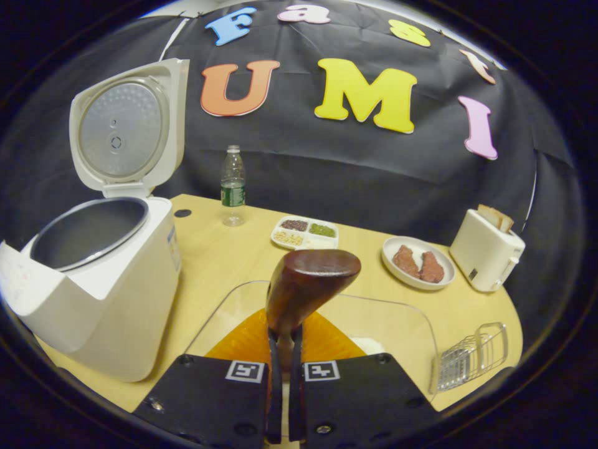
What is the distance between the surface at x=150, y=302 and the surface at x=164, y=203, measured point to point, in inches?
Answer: Approx. 6 in
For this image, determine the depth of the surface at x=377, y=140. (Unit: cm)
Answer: Approx. 59 cm
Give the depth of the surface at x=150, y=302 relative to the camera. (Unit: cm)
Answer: Approx. 14 cm
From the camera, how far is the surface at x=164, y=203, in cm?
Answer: Approx. 22 cm
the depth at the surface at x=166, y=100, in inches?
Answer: Approx. 6 in
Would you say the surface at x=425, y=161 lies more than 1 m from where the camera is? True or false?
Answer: False
